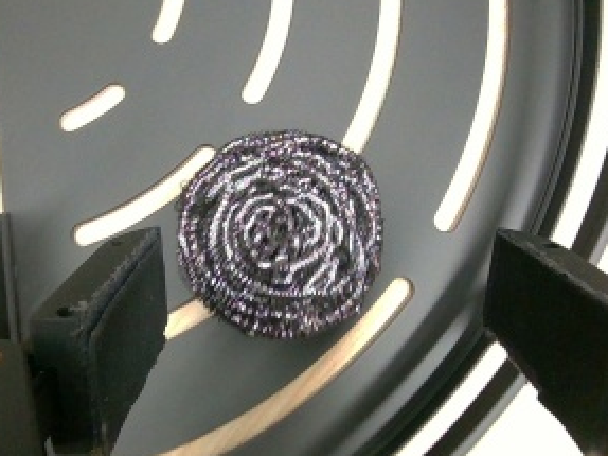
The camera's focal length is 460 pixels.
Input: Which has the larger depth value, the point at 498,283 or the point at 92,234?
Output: The point at 92,234, I'd say.
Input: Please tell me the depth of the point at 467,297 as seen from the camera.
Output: Approximately 6.2 inches.
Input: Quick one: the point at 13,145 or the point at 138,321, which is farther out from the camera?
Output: My answer is the point at 13,145.
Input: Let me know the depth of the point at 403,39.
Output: That's 6.8 inches.
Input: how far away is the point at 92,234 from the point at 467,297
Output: Looks like 5.1 inches.
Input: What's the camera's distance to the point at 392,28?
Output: Roughly 6.8 inches.
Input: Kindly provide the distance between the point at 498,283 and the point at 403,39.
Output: They're about 4.4 inches apart.
